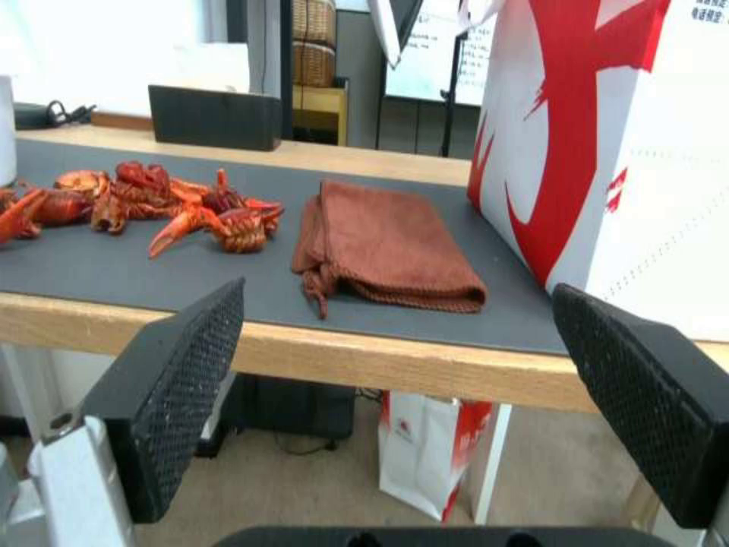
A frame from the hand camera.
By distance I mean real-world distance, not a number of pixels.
From the spot at pixel (100, 246) to the spot at pixel (203, 164) it is 29.0 cm.
Of the spot at pixel (203, 164) and the spot at pixel (355, 506), nearest the camera position is the spot at pixel (203, 164).
From where the picture was taken, the spot at pixel (525, 308) is about 27.7 cm away.
Relative to the camera, the spot at pixel (628, 121) sits at a depth of 21.9 cm.
The spot at pixel (525, 308) and the spot at pixel (628, 121) are 11.1 cm apart.
